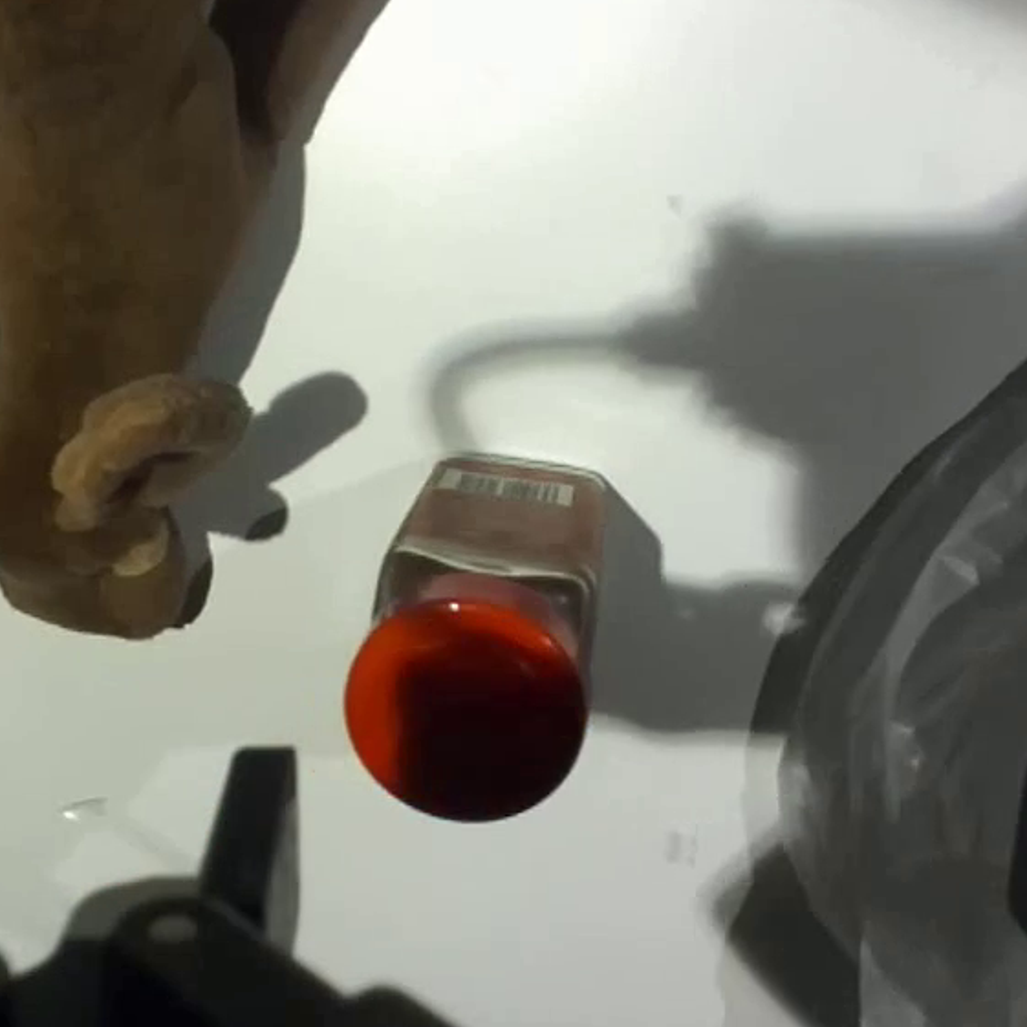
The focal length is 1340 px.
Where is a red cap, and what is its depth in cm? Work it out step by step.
Location: (464, 683)
Endpoints: (350, 670), (580, 746)
Size in pixels = sqrt((580 - 350)^2 + (746 - 670)^2) = 242 px
Actual size ≈ 4.4 cm
Depth = focal length * actual size / size in pixels = 1340 * 4.4 / 242 = 24.4 cm
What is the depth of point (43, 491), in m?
0.287
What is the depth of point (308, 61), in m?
0.292
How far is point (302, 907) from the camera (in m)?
0.391
